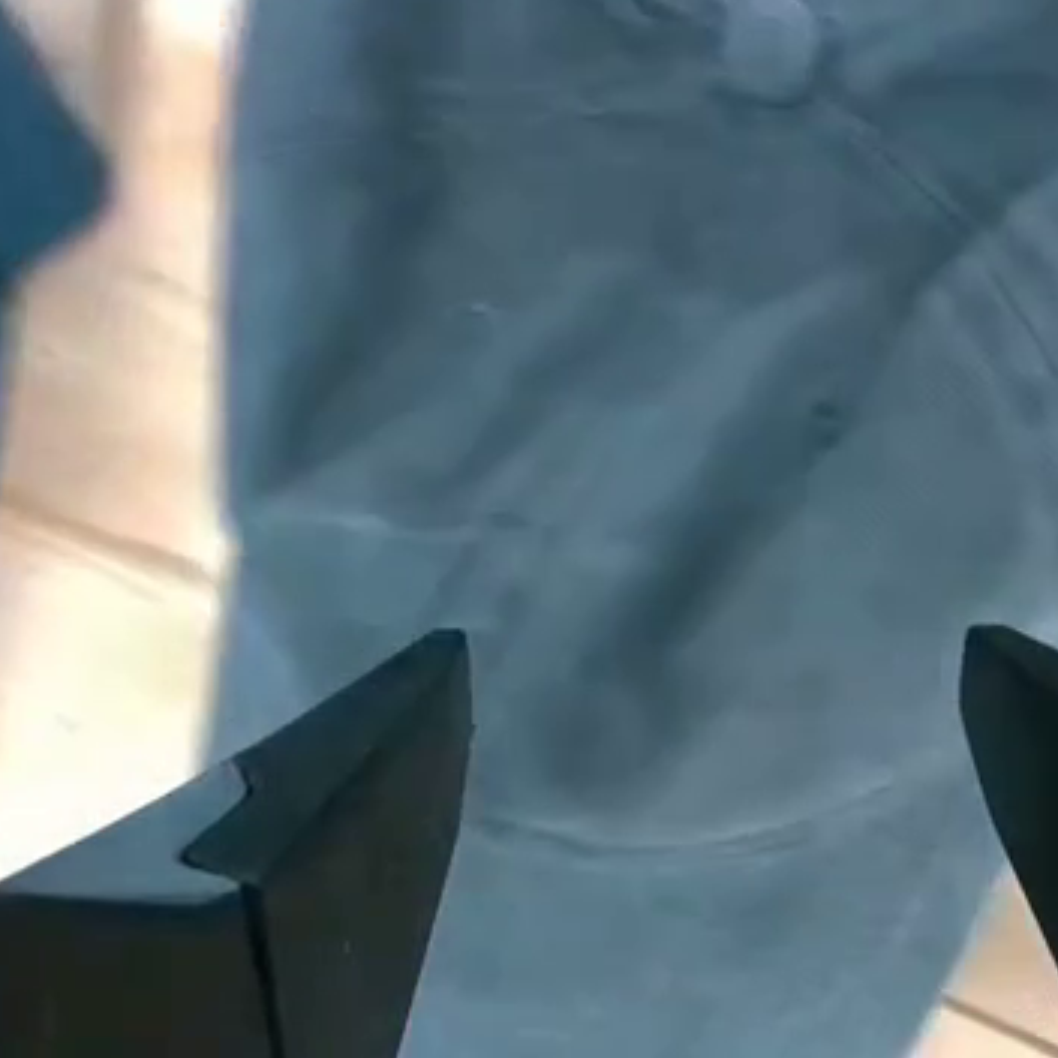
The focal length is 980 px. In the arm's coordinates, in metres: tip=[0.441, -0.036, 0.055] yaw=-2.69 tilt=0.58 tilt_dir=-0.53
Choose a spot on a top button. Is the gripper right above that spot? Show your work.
Top button: pixel (767, 43)
Going straight down, the gripper lands at: (824, 665)
Offset right in the picture ~ -0.005 m
Offset up in the picture ~ 0.101 m
Picture right, in the arm's axes = (cos(yaw), sin(yaw)) = (cos(-2.69), sin(-2.69)) = (-0.900, -0.436)
Picture up, in the arm's axes = (-sin(yaw), cos(yaw)) = (0.436, -0.900)
Move = offset right * picture right + offset up * picture up = -0.005 * (-0.900, -0.436) + 0.101 * (0.436, -0.900) = (0.049, -0.089) m
Goal = tip + move = (0.441, -0.036) + (0.049, -0.089) = (0.490, -0.125) m
Length of the move = sqrt(0.049**2 + (-0.089)**2) = 0.102 m
Lined up (within 0.02 m)? 0.102 >= 0.02, so no
